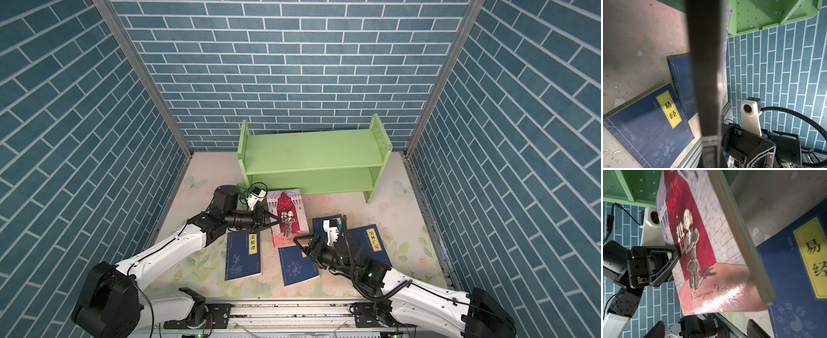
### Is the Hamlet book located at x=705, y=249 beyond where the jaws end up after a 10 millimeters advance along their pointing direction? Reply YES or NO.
YES

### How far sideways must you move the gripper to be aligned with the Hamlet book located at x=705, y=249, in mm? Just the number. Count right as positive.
3

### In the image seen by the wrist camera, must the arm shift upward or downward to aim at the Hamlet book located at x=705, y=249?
up

